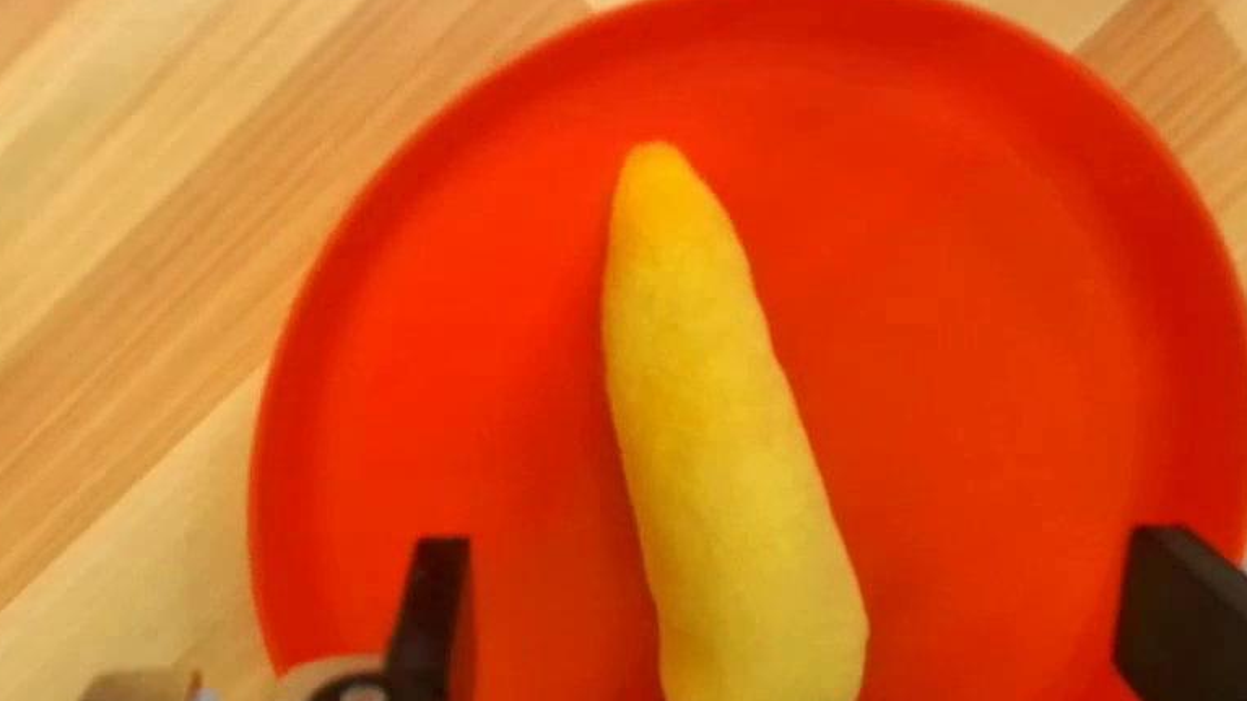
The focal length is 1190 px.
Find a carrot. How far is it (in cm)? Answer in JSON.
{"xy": [730, 457], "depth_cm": 19.9}
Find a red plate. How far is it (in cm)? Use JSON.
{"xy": [992, 309], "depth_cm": 22.7}
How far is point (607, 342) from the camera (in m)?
0.21
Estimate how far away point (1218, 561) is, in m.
0.14
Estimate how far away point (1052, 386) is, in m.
0.23
